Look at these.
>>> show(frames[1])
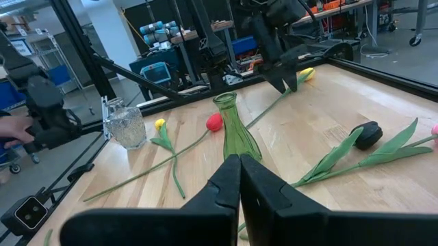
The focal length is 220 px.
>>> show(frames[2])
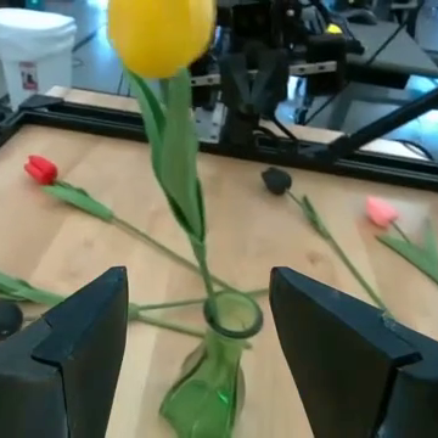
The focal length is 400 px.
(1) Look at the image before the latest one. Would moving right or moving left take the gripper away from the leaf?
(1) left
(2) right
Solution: 1
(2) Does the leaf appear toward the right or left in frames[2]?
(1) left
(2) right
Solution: 1
